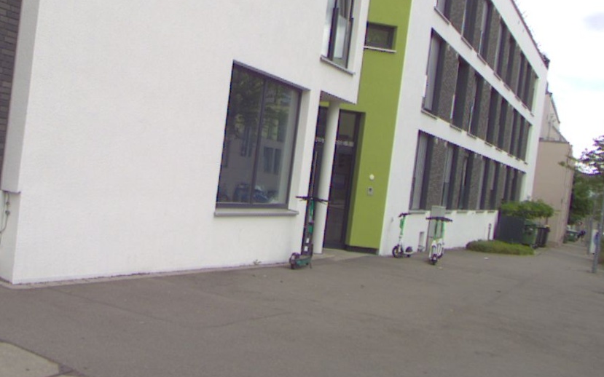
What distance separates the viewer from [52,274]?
7.52 metres

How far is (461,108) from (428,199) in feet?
17.5

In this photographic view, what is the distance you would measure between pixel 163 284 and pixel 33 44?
3266 millimetres

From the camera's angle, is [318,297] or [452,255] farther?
[452,255]

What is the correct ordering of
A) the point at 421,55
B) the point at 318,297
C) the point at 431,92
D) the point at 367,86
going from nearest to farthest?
the point at 318,297 → the point at 367,86 → the point at 421,55 → the point at 431,92

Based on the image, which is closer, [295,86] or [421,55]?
[295,86]

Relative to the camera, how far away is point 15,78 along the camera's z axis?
700 cm

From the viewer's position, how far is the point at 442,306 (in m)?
11.4

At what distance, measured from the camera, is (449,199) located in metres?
28.1

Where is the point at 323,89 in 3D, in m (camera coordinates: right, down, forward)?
(0.37, -1.87, 14.49)

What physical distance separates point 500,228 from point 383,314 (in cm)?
3029

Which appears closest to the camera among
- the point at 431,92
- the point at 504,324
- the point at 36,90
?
the point at 36,90

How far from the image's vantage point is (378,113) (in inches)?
769

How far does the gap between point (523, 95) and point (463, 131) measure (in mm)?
15651

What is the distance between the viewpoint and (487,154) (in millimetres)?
33756

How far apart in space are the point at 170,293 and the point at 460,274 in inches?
425

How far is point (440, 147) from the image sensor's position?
81.2 ft

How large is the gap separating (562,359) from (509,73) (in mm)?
30703

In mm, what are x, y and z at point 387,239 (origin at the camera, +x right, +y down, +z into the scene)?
(2184, 1301, 20270)

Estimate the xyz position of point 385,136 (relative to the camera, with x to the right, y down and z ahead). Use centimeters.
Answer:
(209, -132, 1965)

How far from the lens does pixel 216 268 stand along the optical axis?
11.0 m

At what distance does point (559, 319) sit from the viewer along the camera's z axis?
40.7 ft

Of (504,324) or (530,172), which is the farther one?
(530,172)
